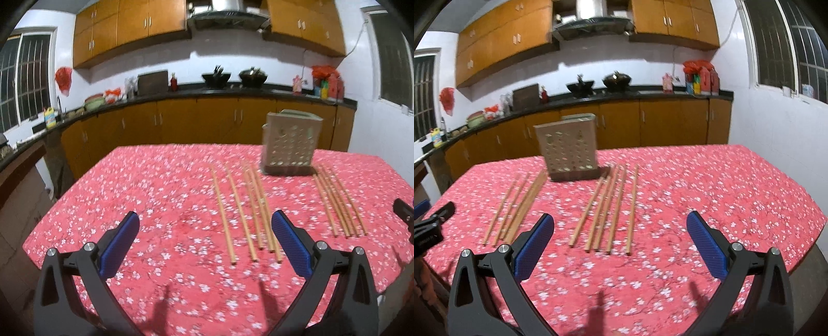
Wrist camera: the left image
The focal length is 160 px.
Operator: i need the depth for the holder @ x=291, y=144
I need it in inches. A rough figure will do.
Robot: Approximately 12 in.
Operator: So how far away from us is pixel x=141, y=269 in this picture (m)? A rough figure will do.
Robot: 0.16 m or so.
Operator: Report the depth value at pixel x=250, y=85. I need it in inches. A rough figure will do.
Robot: Depth: 58 in.
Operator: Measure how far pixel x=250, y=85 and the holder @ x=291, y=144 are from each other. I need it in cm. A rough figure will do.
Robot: 146 cm or so.
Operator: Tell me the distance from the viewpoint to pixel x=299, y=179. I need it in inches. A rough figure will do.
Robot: 13 in from the camera.
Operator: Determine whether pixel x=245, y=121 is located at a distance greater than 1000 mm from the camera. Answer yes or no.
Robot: Yes.
